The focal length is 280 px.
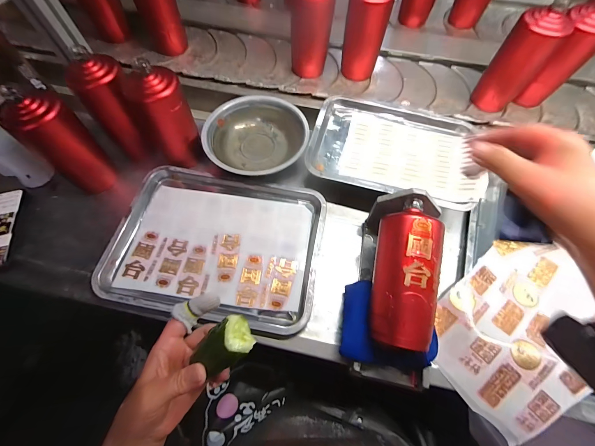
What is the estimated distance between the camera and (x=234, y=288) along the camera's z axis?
45.3cm

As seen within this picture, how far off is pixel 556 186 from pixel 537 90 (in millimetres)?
537

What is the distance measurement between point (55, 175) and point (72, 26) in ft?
0.89

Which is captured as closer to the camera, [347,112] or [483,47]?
[347,112]

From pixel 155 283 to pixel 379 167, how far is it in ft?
1.38

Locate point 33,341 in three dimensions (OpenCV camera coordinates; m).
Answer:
(-0.583, 0.263, 0.614)

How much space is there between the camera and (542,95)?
59.2 centimetres

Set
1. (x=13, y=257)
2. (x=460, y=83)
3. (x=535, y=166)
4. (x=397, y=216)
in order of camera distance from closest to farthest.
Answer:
(x=535, y=166)
(x=397, y=216)
(x=13, y=257)
(x=460, y=83)

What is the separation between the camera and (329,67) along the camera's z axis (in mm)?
675

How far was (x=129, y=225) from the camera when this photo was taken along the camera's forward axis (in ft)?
1.59

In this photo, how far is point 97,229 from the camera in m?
0.56

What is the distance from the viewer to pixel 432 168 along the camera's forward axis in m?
0.49

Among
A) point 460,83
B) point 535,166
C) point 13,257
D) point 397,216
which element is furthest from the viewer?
point 460,83

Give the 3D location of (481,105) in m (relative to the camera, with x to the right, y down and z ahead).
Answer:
(0.405, -0.258, 0.612)

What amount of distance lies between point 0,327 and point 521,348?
3.049 ft

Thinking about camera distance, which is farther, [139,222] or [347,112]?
[347,112]

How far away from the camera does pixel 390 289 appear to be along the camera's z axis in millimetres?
357

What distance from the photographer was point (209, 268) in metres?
0.47

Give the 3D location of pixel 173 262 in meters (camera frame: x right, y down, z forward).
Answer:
(-0.211, 0.067, 0.473)

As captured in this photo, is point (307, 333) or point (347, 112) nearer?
point (307, 333)

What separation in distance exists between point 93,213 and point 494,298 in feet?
2.46

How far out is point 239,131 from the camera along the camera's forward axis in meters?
0.59

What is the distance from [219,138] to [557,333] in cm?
56.7
